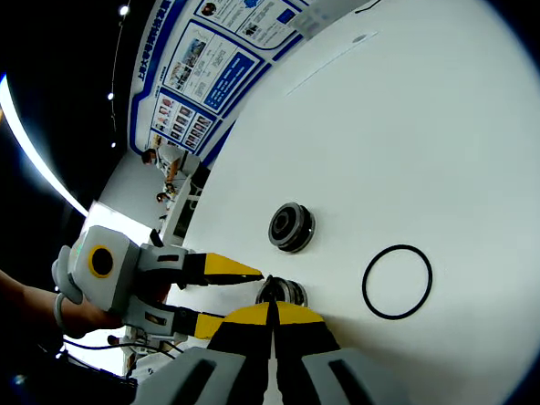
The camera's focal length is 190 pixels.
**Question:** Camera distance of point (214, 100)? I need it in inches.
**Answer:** 94.6 inches

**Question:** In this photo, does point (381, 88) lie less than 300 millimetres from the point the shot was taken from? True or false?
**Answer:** true

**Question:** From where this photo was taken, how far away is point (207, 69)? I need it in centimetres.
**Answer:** 194.2 centimetres

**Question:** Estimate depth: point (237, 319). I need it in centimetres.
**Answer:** 8.0 centimetres

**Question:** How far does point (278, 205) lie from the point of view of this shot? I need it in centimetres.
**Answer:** 22.4 centimetres

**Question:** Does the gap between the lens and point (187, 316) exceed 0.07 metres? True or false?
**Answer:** true

